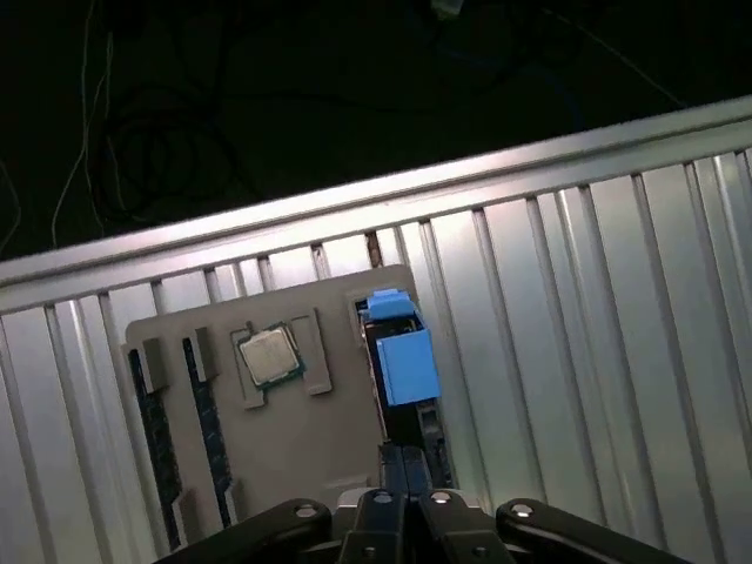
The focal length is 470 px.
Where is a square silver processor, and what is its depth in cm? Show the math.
Pixel: (270, 357)
Edge pixels: (246, 366), (293, 345)
Span in pixels = √((293 − 246)² + (366 − 345)²) = 51 px
Physical span ≈ 3.5 cm
Depth = focal length × physical span / span in pixels = 470 × 3.5 / 51 = 32.3 cm
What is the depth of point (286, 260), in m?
0.335
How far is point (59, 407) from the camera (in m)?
0.333
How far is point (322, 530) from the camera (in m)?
0.103
